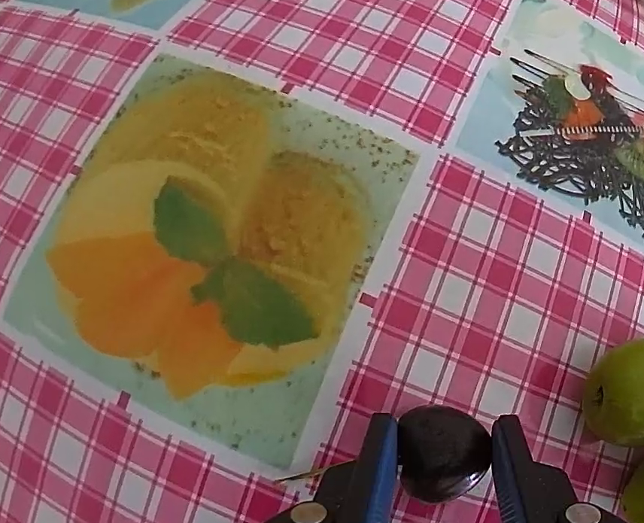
The camera depth at point (436,60) is 7 inches.
Point (516,454) has a depth from the camera of 3 inches.
In camera coordinates, point (405,160) has a depth of 6 inches.
